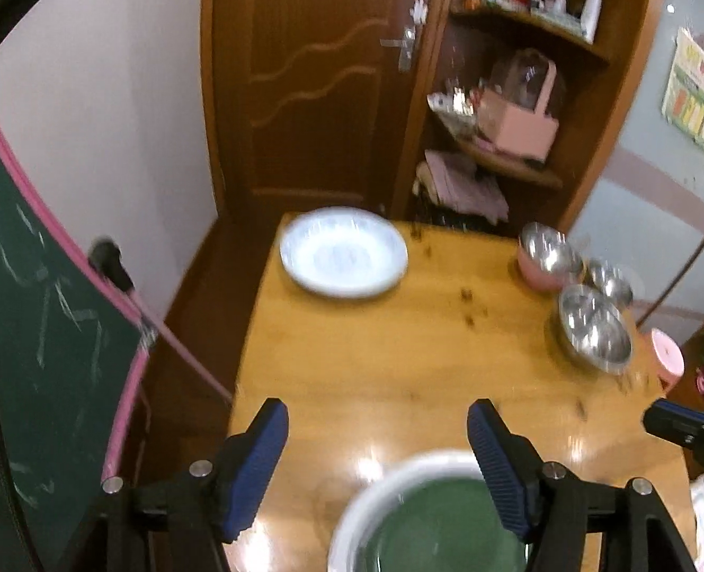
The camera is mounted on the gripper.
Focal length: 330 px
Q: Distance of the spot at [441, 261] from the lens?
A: ~50.3 cm
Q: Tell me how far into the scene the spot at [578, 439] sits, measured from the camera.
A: ~29.8 cm
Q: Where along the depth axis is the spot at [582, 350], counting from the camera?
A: ~33.6 cm
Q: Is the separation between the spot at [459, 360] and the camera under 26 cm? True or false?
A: false
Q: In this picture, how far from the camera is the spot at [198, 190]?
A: ~126.5 cm
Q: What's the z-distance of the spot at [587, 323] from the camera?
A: ~41.2 cm
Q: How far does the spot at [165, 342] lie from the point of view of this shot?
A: ~105.3 cm
